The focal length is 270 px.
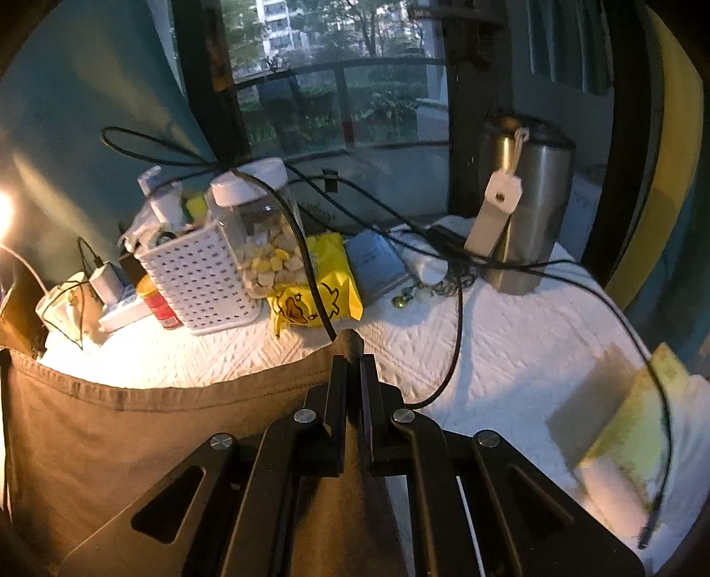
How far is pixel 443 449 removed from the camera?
2.41 inches

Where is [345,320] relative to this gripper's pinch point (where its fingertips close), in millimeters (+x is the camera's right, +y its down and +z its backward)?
(-6, -8, -121)

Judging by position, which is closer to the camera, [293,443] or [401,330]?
[293,443]

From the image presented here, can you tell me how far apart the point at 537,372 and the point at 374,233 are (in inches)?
8.93

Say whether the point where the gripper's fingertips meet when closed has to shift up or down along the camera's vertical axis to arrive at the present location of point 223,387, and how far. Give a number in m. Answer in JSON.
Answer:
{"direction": "down", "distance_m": 0.045}

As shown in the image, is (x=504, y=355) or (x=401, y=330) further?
(x=401, y=330)

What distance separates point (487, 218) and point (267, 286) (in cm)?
19.9

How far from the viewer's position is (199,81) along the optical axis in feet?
0.631

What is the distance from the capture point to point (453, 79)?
0.258 meters

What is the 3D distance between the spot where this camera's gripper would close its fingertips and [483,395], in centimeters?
11.4

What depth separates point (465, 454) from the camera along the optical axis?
64mm

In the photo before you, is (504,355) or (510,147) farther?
(504,355)

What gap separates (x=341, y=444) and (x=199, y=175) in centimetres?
29.0

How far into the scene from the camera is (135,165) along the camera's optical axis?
22.6 centimetres

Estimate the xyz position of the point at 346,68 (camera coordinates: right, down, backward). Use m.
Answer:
(-0.006, -0.263, -0.247)

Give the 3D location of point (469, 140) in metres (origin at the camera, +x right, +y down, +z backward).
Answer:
(0.159, -0.203, -0.306)

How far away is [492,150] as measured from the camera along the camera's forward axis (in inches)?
6.88

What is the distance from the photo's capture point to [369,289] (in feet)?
0.860

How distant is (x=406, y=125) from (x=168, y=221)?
31.0 cm

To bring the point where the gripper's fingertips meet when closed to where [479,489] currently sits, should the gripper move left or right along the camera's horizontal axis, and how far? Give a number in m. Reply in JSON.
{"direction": "right", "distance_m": 0.032}

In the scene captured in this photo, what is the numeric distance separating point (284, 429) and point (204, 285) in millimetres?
206

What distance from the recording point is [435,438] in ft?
0.217

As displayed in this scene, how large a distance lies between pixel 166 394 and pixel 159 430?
0.037 m

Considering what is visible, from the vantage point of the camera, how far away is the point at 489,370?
0.188m

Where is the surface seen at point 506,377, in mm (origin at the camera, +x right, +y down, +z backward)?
(120, 67, -180)

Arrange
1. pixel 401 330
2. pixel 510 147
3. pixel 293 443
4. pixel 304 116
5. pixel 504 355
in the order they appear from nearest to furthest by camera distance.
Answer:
1. pixel 293 443
2. pixel 510 147
3. pixel 504 355
4. pixel 401 330
5. pixel 304 116

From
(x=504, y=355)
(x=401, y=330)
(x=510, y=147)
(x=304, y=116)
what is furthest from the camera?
(x=304, y=116)
